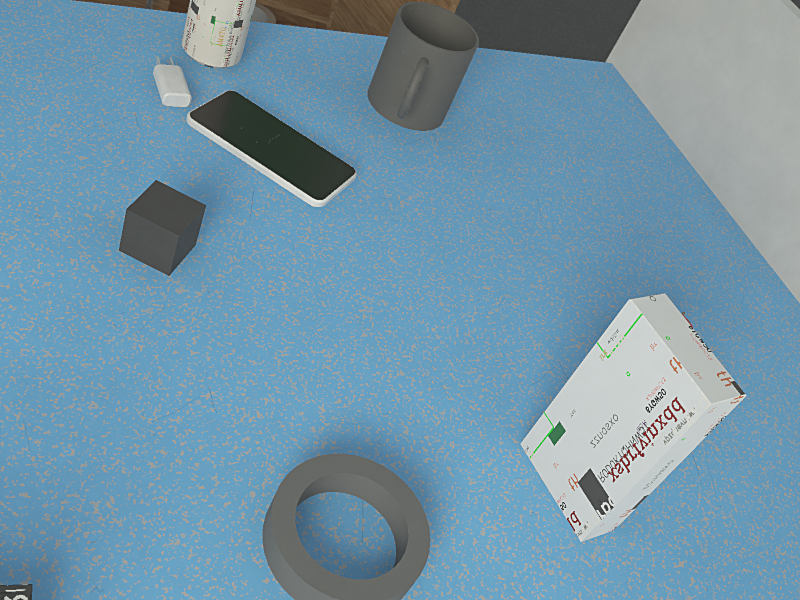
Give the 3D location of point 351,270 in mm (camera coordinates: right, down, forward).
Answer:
(-42, -25, 789)

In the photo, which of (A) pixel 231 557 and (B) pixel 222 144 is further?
(B) pixel 222 144

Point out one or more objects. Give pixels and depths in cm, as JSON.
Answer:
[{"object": "mug", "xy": [422, 68], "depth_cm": 89.5}, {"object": "block", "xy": [161, 227], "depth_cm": 68.4}]

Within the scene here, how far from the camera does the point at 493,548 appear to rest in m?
0.644

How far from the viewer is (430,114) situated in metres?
0.960

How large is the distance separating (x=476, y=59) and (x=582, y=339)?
17.58 inches

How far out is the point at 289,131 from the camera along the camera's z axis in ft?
2.885

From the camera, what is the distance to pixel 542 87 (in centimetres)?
113.3

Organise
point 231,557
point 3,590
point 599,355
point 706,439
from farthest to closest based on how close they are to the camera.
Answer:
point 706,439, point 599,355, point 231,557, point 3,590

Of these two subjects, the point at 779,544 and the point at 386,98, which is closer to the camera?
the point at 779,544

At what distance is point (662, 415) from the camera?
0.593 meters

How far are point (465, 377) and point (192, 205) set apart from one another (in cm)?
25.6

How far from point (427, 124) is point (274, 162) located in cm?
20.3

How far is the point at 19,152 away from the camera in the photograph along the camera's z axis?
74.9cm

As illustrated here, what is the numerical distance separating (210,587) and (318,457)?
0.109 metres

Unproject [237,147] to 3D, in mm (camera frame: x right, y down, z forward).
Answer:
(-148, -139, 836)

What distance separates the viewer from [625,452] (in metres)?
0.624

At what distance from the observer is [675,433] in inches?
23.05
